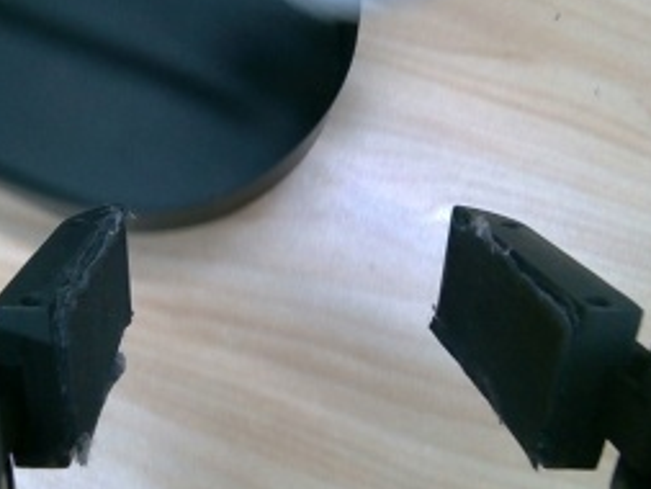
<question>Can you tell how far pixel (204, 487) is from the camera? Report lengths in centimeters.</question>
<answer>roughly 18.0 cm</answer>
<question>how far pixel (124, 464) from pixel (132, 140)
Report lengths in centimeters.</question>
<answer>roughly 11.2 cm</answer>
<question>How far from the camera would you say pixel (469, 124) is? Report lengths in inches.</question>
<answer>roughly 8.8 in</answer>
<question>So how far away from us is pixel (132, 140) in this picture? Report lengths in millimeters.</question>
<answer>roughly 197 mm</answer>
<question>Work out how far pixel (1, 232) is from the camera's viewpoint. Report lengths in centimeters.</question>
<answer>roughly 18.3 cm</answer>
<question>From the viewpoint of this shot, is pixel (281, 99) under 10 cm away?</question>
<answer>no</answer>
